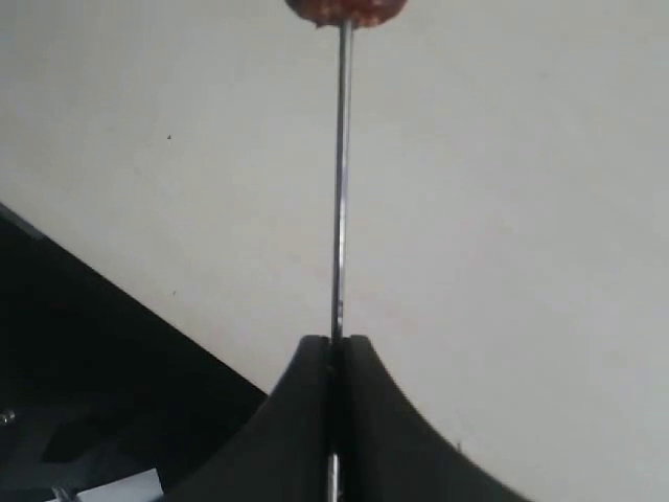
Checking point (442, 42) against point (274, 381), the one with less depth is point (442, 42).
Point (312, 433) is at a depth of 3.0 inches.
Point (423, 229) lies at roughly 10.0 inches from the camera.
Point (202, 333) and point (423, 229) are 5.4 inches apart.
